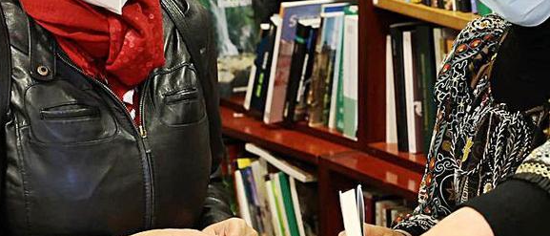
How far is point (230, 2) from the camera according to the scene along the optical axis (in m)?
3.98

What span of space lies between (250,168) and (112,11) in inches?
73.8

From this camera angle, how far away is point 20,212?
1.92 meters

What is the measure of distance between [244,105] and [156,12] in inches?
74.1

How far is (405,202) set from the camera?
136 inches

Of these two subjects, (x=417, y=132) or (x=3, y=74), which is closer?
(x=3, y=74)

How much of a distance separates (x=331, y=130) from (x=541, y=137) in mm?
2059

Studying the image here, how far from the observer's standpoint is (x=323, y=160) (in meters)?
3.54

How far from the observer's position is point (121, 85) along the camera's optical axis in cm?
202

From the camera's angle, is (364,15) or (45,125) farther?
(364,15)

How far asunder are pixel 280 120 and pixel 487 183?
212 cm

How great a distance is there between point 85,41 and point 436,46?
5.14 ft

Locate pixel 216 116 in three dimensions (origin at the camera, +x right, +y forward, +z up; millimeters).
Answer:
(-90, 2213, 3)

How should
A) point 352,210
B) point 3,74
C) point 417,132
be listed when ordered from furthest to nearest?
point 417,132 → point 3,74 → point 352,210

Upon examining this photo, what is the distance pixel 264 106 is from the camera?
385 cm

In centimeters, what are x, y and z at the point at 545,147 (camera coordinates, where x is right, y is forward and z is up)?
(28, 146, -3)

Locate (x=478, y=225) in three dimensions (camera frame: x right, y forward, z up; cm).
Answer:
(20, 138, -10)

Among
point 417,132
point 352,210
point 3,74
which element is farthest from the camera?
point 417,132

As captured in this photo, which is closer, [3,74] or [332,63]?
[3,74]

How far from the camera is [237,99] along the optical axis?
13.2 ft

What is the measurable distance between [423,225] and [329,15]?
188cm

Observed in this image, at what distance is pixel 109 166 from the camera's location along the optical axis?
6.39 feet

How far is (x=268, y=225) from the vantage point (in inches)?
153
